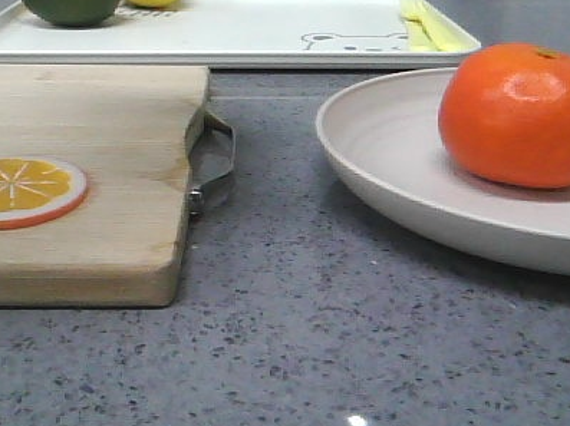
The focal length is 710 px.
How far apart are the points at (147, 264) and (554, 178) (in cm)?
16.9
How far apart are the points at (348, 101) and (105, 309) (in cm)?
18.2
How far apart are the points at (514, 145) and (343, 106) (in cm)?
9.6
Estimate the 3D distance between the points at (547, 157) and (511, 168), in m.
0.01
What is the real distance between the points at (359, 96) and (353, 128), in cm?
2.1
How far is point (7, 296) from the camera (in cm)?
23.1
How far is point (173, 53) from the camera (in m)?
0.48
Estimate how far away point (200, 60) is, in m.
0.48
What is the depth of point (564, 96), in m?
0.28
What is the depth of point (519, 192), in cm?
30.0
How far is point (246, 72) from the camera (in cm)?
48.8
